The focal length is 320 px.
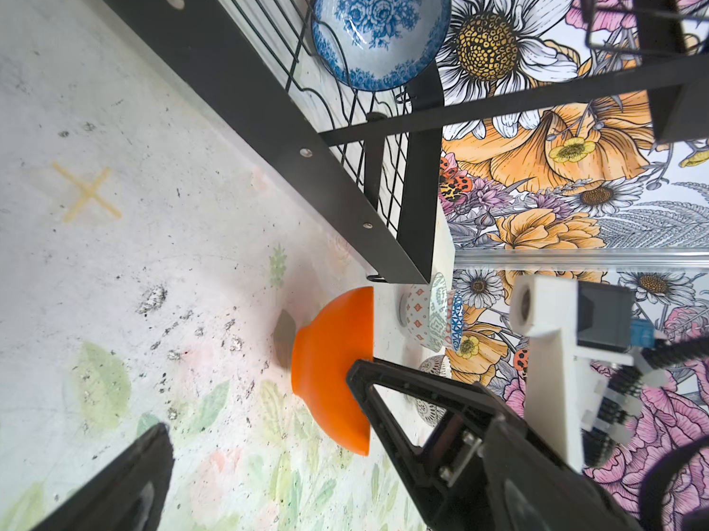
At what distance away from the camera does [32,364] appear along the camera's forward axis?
12.5 centimetres

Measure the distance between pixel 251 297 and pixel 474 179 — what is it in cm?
62.6

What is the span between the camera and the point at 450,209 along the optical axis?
2.721 ft

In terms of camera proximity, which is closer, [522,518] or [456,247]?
[522,518]

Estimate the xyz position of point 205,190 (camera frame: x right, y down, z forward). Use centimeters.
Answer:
(-9.7, -4.5, 19.9)

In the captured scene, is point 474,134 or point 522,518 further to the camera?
point 474,134

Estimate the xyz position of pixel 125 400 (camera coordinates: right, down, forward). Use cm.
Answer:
(-11.9, 6.6, 15.8)

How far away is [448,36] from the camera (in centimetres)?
48.5

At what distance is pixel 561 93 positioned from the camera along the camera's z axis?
14.7cm

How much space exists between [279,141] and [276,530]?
28.6 centimetres

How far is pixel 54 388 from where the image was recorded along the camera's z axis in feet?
0.433

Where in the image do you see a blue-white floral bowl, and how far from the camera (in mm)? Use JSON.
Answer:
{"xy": [379, 36], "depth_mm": 323}

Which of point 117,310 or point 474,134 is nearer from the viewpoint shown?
point 117,310

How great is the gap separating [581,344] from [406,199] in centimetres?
31.4

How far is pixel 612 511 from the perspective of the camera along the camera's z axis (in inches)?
6.01

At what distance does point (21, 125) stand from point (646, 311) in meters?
1.034

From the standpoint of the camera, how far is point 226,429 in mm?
215

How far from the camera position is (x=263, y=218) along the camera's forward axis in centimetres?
24.6
